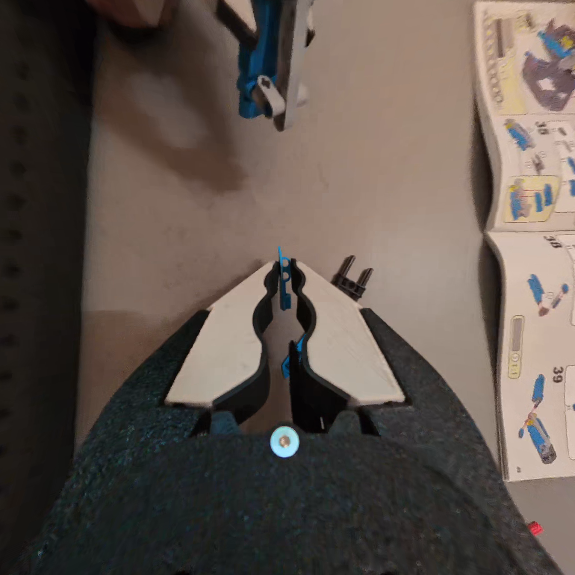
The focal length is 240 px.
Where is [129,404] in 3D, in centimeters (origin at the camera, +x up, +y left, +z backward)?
(-3.0, 4.1, -6.3)

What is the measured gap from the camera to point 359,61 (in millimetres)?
186

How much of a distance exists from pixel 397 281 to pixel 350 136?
0.379 feet

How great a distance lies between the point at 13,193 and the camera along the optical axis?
150mm

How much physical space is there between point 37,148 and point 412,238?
259 millimetres

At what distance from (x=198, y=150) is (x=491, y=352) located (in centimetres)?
26.6

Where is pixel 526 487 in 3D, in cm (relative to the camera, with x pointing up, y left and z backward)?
(-14.8, -17.7, -17.9)

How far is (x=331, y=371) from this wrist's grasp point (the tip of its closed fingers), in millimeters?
92

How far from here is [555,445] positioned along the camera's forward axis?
179 millimetres

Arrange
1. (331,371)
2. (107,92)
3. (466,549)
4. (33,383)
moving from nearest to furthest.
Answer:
(466,549), (331,371), (33,383), (107,92)

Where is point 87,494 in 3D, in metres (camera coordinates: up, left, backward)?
(-0.040, 0.039, -0.047)

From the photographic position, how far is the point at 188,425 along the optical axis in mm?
58

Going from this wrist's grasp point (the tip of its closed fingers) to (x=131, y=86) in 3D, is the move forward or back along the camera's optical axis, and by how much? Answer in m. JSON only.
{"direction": "forward", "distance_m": 0.024}

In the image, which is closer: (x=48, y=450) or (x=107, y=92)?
(x=48, y=450)

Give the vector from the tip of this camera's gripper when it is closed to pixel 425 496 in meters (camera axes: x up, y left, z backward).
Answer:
(-0.053, -0.026, 0.108)

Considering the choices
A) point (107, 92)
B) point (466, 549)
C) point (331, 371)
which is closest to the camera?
point (466, 549)

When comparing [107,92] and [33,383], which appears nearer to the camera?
[33,383]

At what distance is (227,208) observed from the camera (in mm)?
177

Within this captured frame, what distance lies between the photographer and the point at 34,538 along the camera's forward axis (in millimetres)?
146

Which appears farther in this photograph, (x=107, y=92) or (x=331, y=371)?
(x=107, y=92)

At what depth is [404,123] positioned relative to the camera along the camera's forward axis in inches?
7.32

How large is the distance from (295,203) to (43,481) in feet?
0.794

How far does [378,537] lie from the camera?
0.039 m

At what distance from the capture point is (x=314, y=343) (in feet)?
0.263

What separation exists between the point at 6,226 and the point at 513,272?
335 millimetres

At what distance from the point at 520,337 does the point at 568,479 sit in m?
0.116

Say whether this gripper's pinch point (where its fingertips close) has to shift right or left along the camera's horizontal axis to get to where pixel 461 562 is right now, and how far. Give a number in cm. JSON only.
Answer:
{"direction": "right", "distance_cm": 2.8}
